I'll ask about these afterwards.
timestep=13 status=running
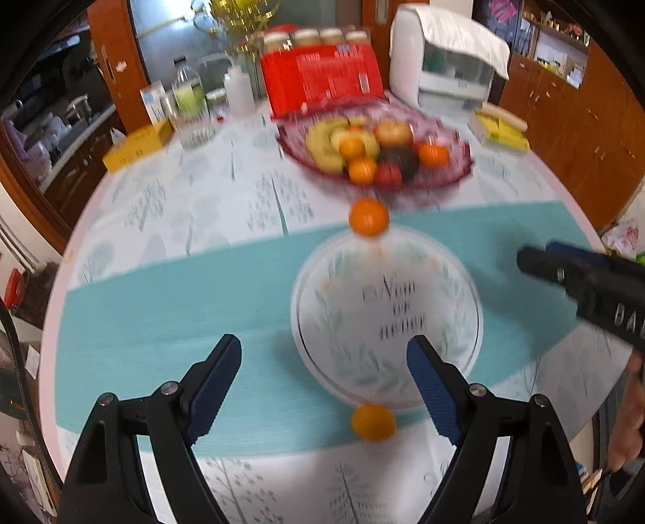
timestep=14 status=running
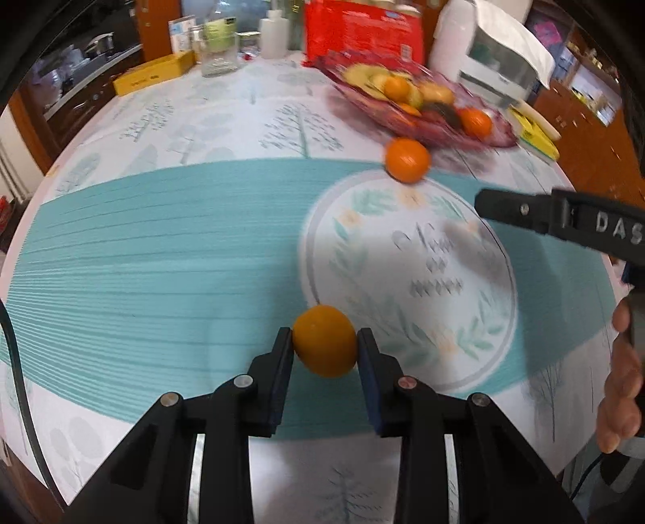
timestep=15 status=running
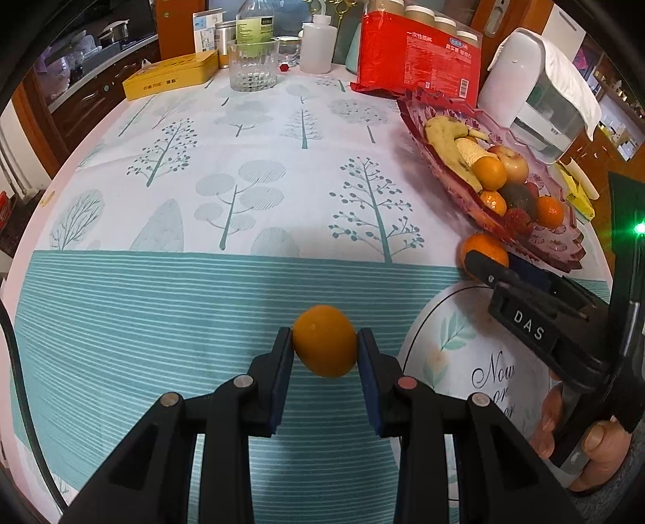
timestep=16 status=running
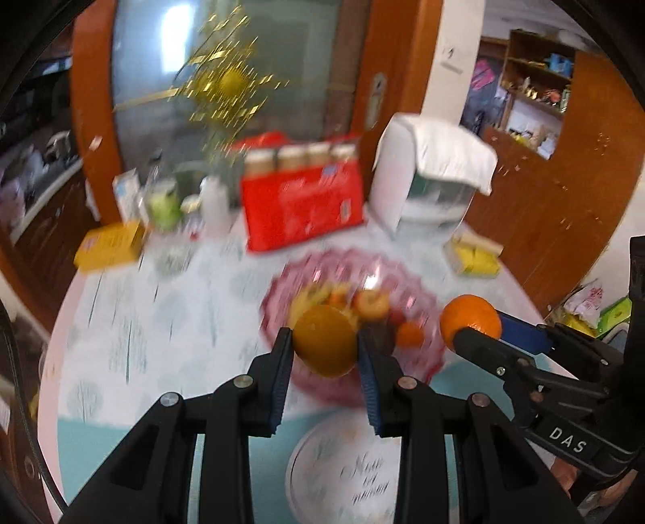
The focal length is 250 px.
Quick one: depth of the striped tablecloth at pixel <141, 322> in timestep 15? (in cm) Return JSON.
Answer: {"answer_cm": 14.1}
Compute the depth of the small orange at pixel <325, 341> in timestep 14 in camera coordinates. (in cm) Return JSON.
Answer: {"answer_cm": 10.9}
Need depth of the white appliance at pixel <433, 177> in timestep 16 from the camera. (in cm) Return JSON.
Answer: {"answer_cm": 43.9}
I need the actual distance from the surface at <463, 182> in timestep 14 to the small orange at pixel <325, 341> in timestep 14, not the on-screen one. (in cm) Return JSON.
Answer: {"answer_cm": 25.1}
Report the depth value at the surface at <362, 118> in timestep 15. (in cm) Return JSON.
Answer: {"answer_cm": 28.5}
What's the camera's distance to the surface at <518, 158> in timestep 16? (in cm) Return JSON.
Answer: {"answer_cm": 131.4}
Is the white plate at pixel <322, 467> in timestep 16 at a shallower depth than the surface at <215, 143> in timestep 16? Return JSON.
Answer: {"answer": true}
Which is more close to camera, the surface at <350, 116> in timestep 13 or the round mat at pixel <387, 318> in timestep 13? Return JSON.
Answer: {"answer": "round mat at pixel <387, 318> in timestep 13"}
